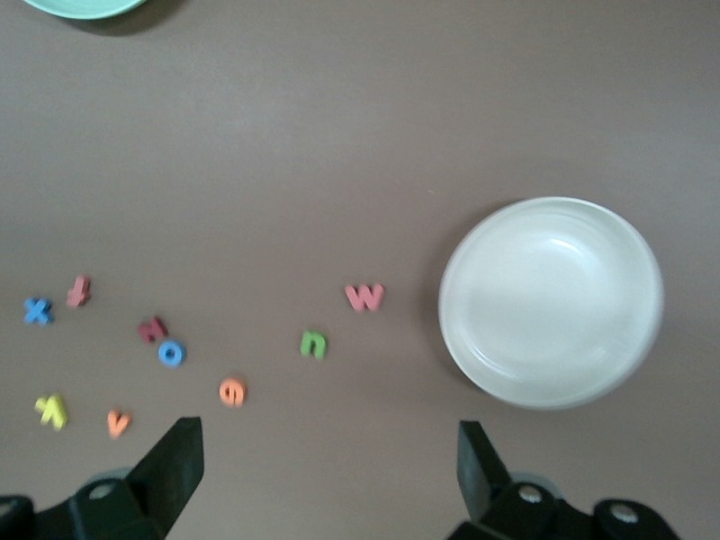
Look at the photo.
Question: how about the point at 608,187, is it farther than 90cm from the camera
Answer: no

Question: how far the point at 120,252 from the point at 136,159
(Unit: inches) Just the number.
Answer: 3.8

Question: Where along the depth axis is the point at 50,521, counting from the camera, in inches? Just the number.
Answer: 4.0

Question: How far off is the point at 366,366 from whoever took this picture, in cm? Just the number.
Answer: 44.7

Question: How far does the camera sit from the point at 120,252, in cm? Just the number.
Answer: 44.2

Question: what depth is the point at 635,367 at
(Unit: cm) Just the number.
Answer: 42.8

